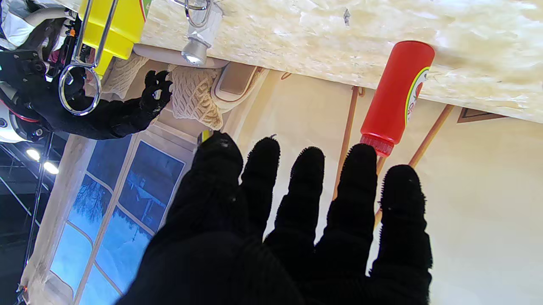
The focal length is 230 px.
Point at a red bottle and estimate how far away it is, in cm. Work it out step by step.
Location: (397, 93)
Edges: (376, 90), (414, 104)
Apparent size = √((414 − 376)² + (104 − 90)²) = 40 px
Physical size ≈ 4.6 cm
Distance = focal length × physical size ÷ apparent size = 230 × 4.6 ÷ 40 = 26.4 cm
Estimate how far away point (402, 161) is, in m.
0.442
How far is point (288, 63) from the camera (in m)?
0.481
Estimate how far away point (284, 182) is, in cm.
53.4
